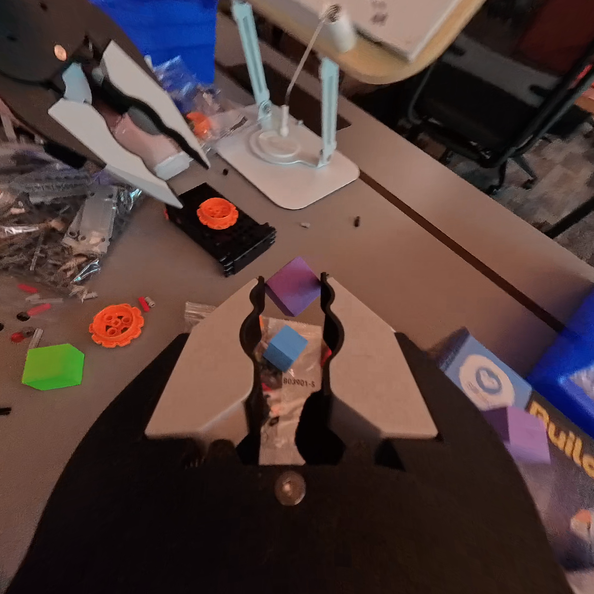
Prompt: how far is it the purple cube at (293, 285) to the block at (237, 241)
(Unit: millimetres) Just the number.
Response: 151

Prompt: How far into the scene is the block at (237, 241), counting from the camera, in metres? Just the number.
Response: 0.276

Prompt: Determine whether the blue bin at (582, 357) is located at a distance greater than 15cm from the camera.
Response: yes

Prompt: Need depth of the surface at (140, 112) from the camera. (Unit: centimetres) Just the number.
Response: 23.4

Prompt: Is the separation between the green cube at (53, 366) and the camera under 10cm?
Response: no

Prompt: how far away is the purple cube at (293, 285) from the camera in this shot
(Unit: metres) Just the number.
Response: 0.148

